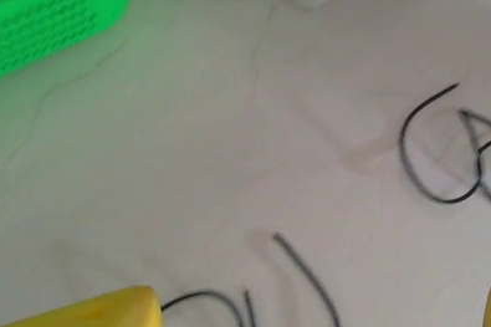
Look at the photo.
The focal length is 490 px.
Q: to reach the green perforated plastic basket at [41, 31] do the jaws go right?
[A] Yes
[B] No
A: [B] No
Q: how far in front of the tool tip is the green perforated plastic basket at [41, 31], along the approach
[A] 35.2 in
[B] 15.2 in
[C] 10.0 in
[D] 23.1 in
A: [C] 10.0 in
